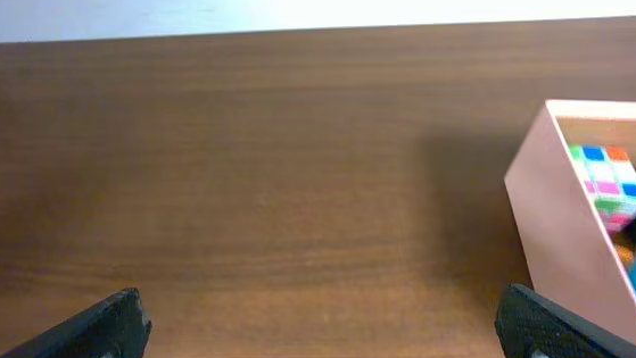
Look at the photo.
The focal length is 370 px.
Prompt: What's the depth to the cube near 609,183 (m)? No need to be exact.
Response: 0.29 meters

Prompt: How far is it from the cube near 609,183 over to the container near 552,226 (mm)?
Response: 67 millimeters

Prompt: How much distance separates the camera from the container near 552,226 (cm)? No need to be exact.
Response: 28 centimeters

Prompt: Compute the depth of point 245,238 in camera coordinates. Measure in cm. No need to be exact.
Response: 35 centimeters

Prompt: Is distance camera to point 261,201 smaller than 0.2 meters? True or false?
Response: false

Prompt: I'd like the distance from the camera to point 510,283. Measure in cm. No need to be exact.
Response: 31 centimeters

